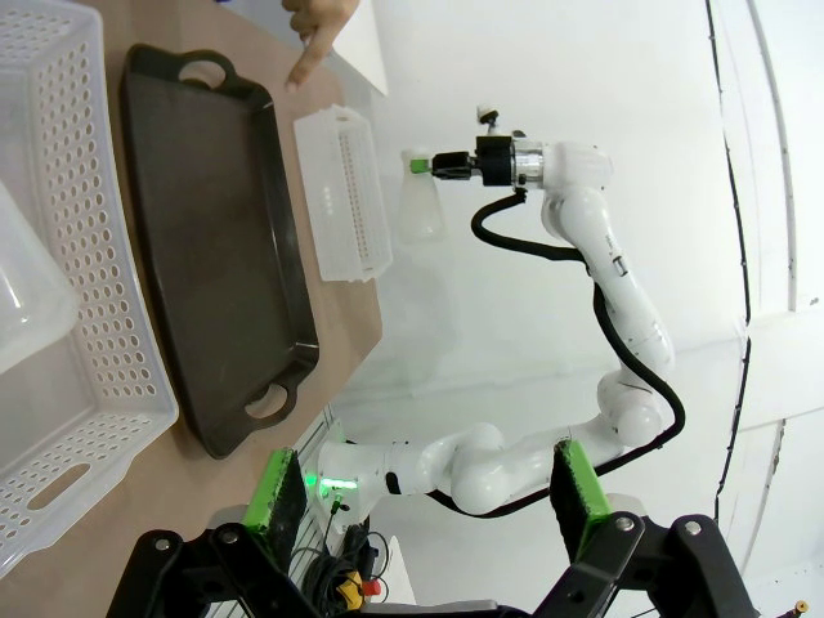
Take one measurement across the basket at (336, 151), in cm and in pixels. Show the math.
Real span ≈ 27.7 cm
Edge pixels: (328, 109), (359, 280)
Apparent span = √((359 - 328)² + (280 - 109)²) = 174 px
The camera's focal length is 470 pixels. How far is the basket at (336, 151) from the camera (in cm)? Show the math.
Depth = focal length × real span / apparent span = 470 × 27.7 / 174 = 74.8 cm
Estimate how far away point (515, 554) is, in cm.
190.1
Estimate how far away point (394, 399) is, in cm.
185.8
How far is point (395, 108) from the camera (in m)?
1.56
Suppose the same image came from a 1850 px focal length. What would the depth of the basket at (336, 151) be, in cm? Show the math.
Depth = focal length × real span / apparent span = 1850 × 27.7 / 174 = 294.5 cm
